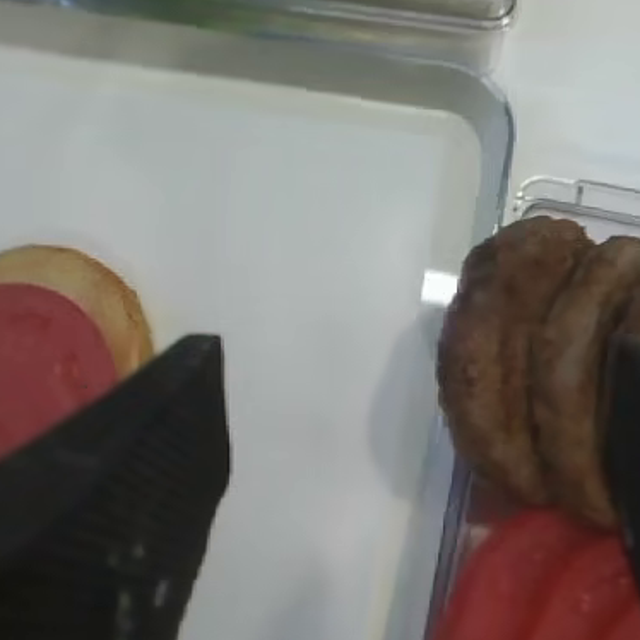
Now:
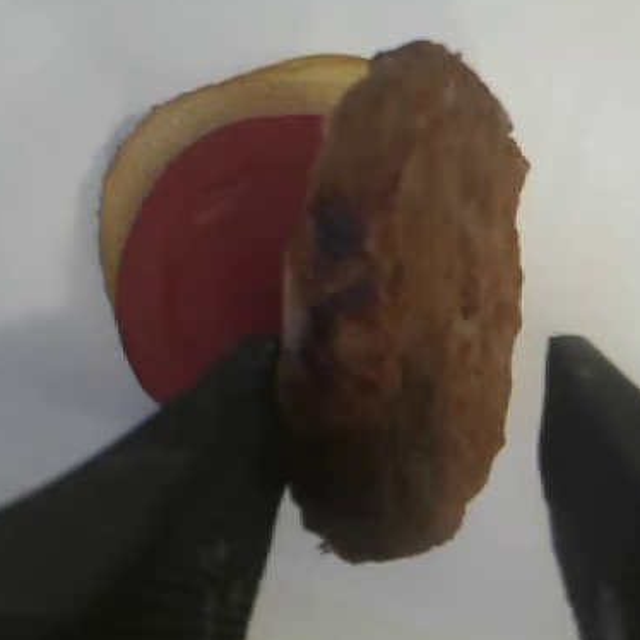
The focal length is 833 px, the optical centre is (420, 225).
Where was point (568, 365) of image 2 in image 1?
on the gripper
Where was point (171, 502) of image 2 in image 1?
on the gripper
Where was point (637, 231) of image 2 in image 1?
[272, 312]
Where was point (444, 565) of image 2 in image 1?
hidden
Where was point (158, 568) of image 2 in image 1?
on the gripper
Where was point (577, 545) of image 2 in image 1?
on the gripper
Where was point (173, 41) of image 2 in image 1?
out of view
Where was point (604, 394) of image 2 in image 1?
on the gripper
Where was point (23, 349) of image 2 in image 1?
out of view
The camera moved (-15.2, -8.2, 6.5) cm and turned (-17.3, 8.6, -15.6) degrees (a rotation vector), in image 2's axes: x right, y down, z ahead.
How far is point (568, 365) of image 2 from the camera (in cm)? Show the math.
Same point in image 1: it moves with the camera, so can't triangulate
Estimated depth ~ 10.6 cm
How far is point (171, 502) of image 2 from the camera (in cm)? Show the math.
Same point in image 1: it moves with the camera, so can't triangulate
Estimated depth ~ 7.3 cm
